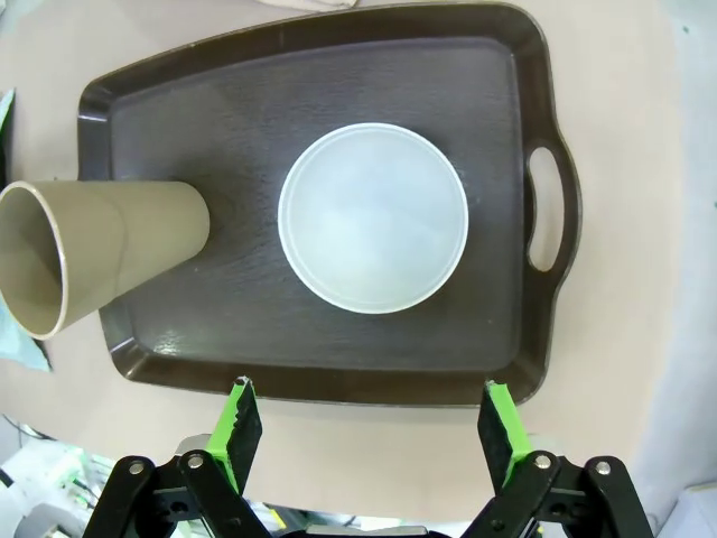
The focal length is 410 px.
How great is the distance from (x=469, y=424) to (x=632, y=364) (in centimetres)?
15.0

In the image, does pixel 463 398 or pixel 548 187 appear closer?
pixel 548 187

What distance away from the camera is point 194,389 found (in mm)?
332

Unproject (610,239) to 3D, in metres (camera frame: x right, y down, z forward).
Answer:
(0.187, -0.028, 0.264)

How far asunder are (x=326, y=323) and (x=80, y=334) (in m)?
0.300

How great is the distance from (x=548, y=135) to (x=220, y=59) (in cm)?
24.6

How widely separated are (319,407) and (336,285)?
0.136 meters

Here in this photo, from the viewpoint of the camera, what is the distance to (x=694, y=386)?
44.49 inches

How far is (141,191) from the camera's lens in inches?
9.31

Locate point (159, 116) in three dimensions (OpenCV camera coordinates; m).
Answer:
(-0.171, -0.137, 0.299)

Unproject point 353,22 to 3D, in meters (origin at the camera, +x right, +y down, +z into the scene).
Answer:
(-0.005, -0.173, 0.239)

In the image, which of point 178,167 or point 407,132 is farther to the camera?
point 178,167

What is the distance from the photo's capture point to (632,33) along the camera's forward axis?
0.716 feet

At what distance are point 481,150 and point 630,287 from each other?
0.521 ft

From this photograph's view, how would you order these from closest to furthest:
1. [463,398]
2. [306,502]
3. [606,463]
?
1. [606,463]
2. [463,398]
3. [306,502]

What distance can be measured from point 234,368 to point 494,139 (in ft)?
0.919

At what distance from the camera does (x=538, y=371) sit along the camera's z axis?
27.6 cm

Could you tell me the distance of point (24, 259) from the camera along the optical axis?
194 mm

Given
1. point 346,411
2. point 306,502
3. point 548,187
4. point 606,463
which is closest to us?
point 606,463

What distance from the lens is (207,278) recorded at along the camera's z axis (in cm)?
32.6

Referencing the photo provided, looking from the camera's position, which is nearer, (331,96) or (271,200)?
(331,96)

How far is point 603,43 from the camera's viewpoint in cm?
22.7

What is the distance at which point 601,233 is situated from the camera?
0.868 feet
